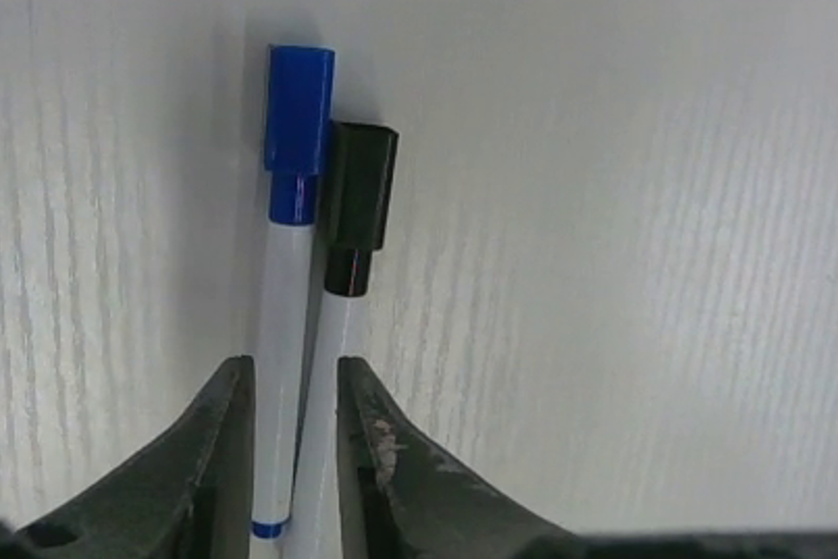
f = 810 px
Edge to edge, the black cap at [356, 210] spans 1.2 cm.
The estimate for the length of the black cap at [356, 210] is 3.3 cm.
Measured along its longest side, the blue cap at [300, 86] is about 3.2 cm.
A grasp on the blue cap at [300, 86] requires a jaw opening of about 1.1 cm.
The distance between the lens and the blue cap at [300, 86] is 14.5 cm.
